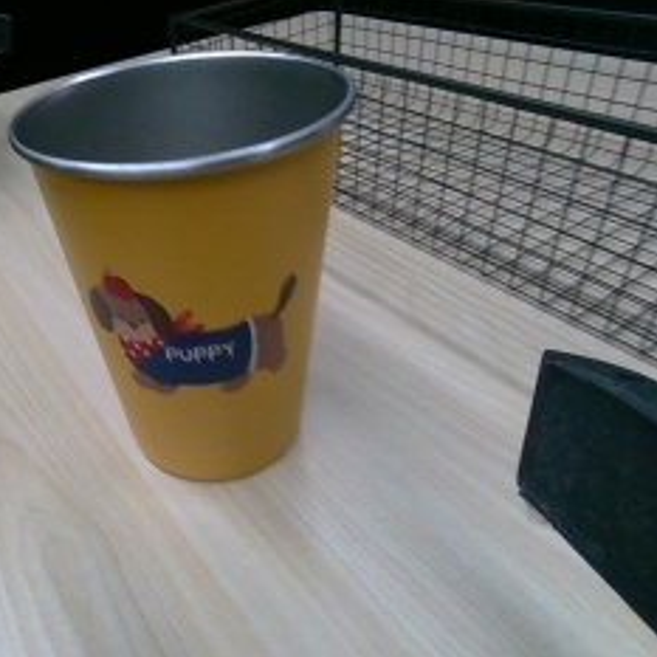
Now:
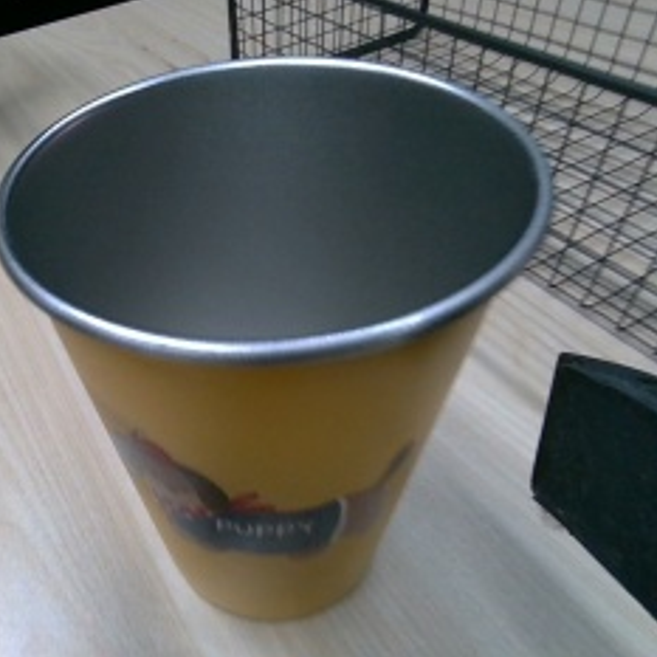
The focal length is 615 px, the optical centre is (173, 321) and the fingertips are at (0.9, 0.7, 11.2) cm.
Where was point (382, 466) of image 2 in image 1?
[275, 292]
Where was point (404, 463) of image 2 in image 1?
[294, 298]
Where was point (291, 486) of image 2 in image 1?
[214, 304]
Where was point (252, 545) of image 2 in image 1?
[194, 374]
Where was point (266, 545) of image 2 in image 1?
[204, 372]
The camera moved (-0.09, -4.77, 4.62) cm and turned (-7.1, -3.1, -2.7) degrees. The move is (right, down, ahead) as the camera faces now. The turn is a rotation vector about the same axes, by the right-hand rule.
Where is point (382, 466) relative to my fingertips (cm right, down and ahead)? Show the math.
In image 1: (275, 292)
Lens distortion: small
Corrected for the turn = (275, 292) rotated by (7.1, 3.1, 2.7) degrees = (314, 220)
Disparity in y = 220 − 466 = -246 px
Pixels from centre = 220 − 321 = -101 px
Depth = (focal length × move down − pixels from centre × move ahead) ÷ disparity = (615 × (-4.77) − (-101) × 4.62) ÷ (-246) = (-2933.55 − (-466.62)) ÷ (-246) = -2466.93 ÷ (-246) = 10.0 cm
Right of the camera = (x − centre x) × depth ÷ focal length = (382 − 173) × 10.0 ÷ 615 = 3.4 cm
Down from the camera = (y − centre y) × depth ÷ focal length = (466 − 321) × 10.0 ÷ 615 = 2.4 cm
From the fingertips = (right, down, depth) − fingertips = (3.4, 2.4, 10.0) − (0.9, 0.7, 11.2) = (2.5, 1.7, -1.2) cm
If I closed now, would that point be between the fingertips? maybe
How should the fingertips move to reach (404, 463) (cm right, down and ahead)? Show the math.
In image 1: (294, 298)
Lens distortion: small
Corrected for the turn = (294, 298) rotated by (7.1, 3.1, 2.7) degrees = (333, 227)
Disparity in y = 227 − 463 = -236 px
Pixels from centre = 227 − 321 = -94 px
Depth = (focal length × move down − pixels from centre × move ahead) ÷ disparity = (615 × (-4.77) − (-94) × 4.62) ÷ (-236) = (-2933.55 − (-434.28)) ÷ (-236) = -2499.27 ÷ (-236) = 10.6 cm
Right of the camera = (x − centre x) × depth ÷ focal length = (404 − 173) × 10.6 ÷ 615 = 4.0 cm
Down from the camera = (y − centre y) × depth ÷ focal length = (463 − 321) × 10.6 ÷ 615 = 2.4 cm
From the fingertips = (right, down, depth) − fingertips = (4.0, 2.4, 10.6) − (0.9, 0.7, 11.2) = (3.1, 1.7, -0.6) cm
If I closed now, would that point be between the fingertips? maybe
